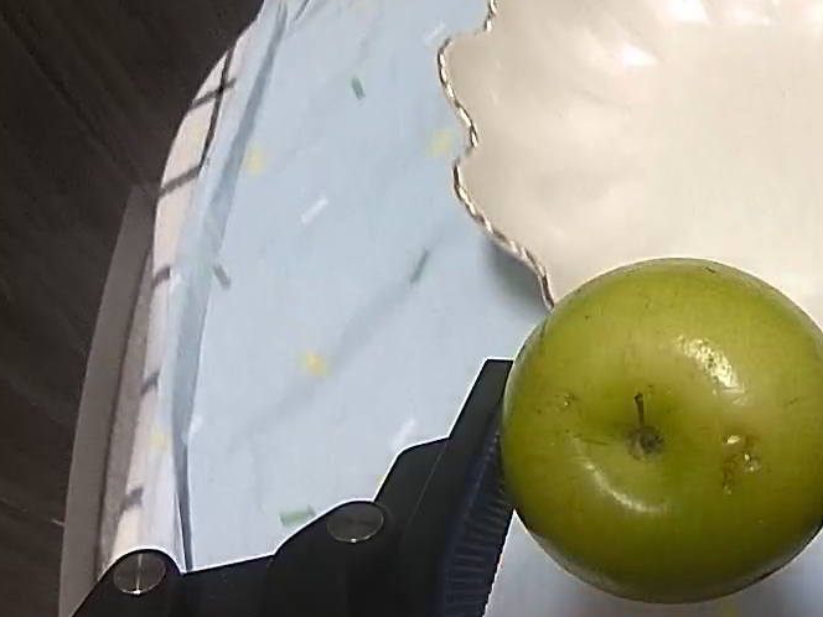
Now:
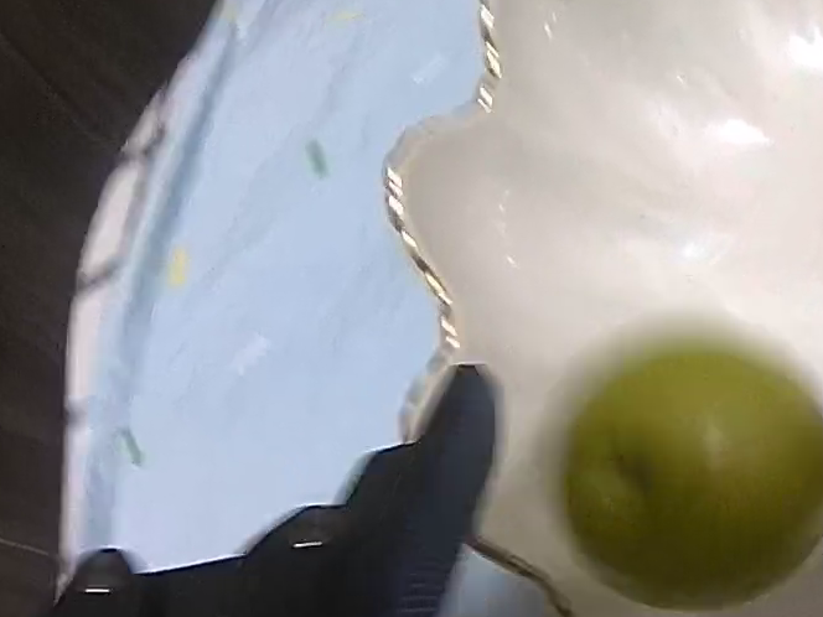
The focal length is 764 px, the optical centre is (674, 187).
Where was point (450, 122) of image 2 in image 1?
[469, 34]
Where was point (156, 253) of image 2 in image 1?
[238, 152]
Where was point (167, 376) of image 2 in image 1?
[250, 230]
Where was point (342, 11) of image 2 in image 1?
out of view
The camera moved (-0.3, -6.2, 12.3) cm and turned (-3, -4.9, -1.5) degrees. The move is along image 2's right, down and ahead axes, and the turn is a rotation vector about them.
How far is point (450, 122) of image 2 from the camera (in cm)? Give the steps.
Match in image 1: (469, 34)
Lens distortion: small
With the camera's turn undone = (469, 34) rotated by (3, 4.9, 1.5) degrees = (540, -9)
Parallax in y = -9 − 122 = -131 px
Pixels from centre = -9 − 187 = -196 px
Depth = (focal length × move down − pixels from centre × move ahead) / parallax = (764 × (-6.2) − (-196) × 12.3) / (-131) = (-4736.8 − (-2410.8)) / (-131) = -2326 / (-131) = 17.8 cm
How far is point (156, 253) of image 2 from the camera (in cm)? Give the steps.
Match in image 1: (238, 152)
Lens distortion: too large to triangulate
Depth by eye ≈ 22.5 cm
